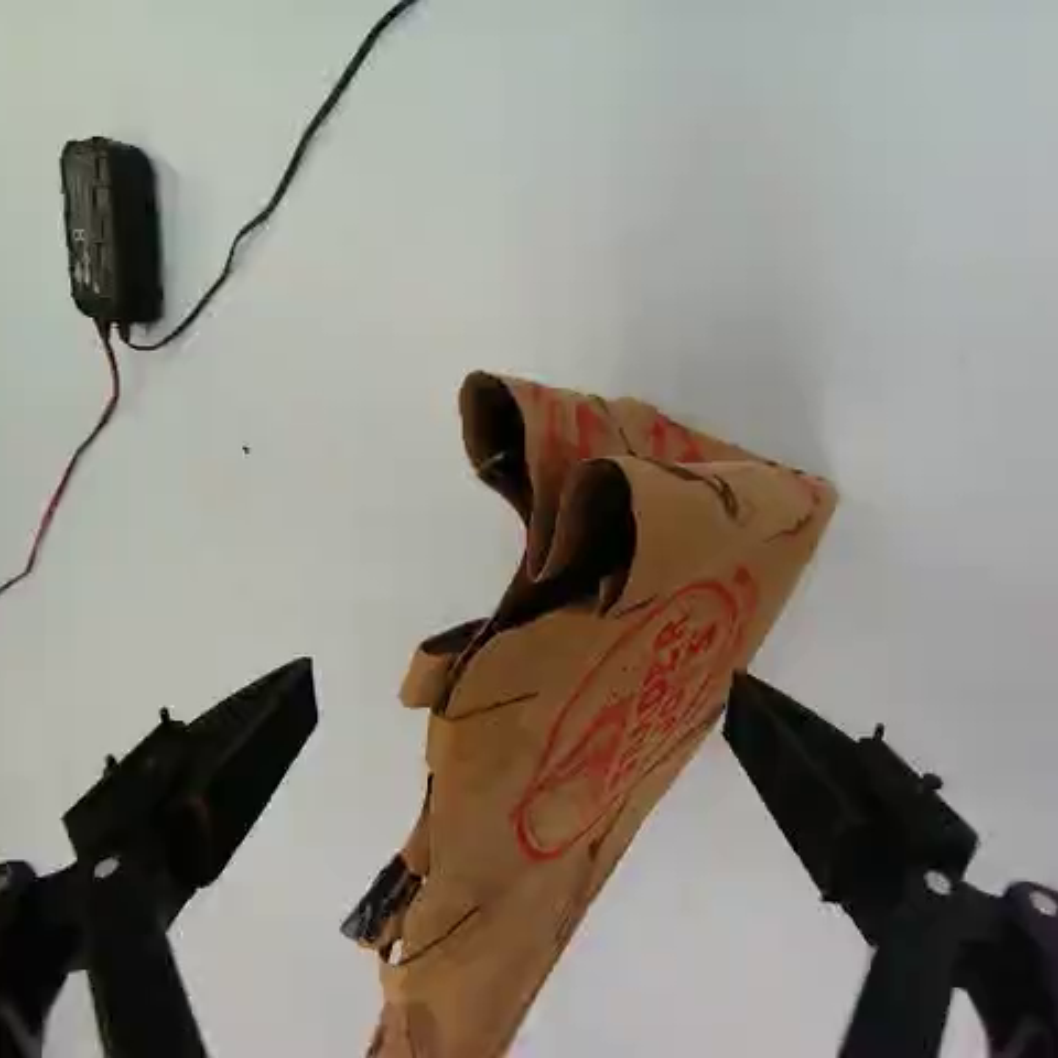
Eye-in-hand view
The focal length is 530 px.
Judging by the image, how wide do you think the black adapter is?
Options: 9.0 centimetres | 39.7 centimetres | 18.9 centimetres
Answer:
9.0 centimetres
How far away from the viewer does the black adapter sit?
Options: 172.1 centimetres | 29.8 centimetres | 95.9 centimetres | 53.5 centimetres
Answer:
53.5 centimetres
Camera-to-bag range?
Options: 10.3 centimetres | 22.2 centimetres | 4.8 centimetres
Answer:
22.2 centimetres
